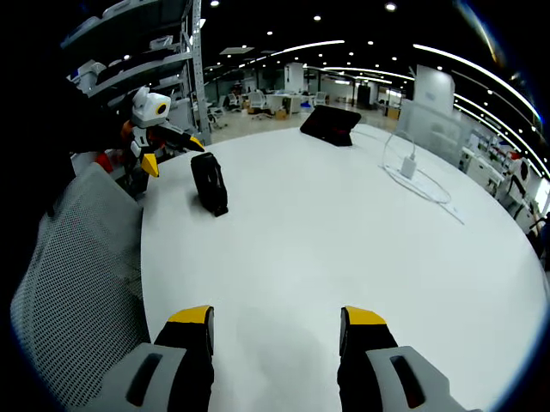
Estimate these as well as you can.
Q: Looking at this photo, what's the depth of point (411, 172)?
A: approx. 35.4 cm
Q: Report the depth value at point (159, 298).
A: approx. 17.2 cm
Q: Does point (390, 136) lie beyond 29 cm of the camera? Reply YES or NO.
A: YES
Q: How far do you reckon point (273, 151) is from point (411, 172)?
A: approx. 36.4 cm
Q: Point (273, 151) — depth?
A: approx. 45.9 cm
